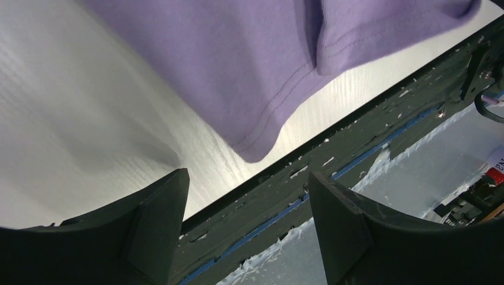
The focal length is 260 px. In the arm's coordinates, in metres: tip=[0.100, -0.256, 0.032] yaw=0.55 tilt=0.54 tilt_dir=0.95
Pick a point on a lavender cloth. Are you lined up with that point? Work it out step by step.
Lavender cloth: pixel (245, 54)
Where the gripper would land: (228, 151)
Gap right in the picture ≈ 0.012 m
Gap up in the picture ≈ 0.062 m
Picture right, in the arm's axes = (cos(yaw), sin(yaw)) = (cos(0.55), sin(0.55)) = (0.853, 0.523)
Picture up, in the arm's axes = (-sin(yaw), cos(yaw)) = (-0.523, 0.853)
Move = gap right · picture right + gap up · picture up = 0.012 · (0.853, 0.523) + 0.062 · (-0.523, 0.853) = (-0.022, 0.059) m
Target = tip + move = (0.100, -0.256) + (-0.022, 0.059) = (0.078, -0.197) m
Length of the move = √((-0.022)² + 0.059²) = 0.063 m
Lined up (within 0.02 m)? 0.063 ≥ 0.02, so no
